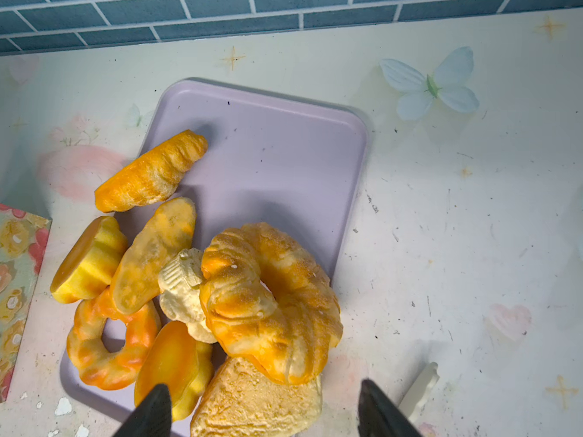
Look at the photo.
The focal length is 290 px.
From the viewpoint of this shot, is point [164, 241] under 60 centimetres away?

yes

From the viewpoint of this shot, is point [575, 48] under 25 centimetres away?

no

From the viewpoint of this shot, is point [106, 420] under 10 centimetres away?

no

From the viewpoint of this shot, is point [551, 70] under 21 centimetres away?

no

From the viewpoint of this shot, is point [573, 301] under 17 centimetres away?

no

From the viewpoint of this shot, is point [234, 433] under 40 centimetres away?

yes

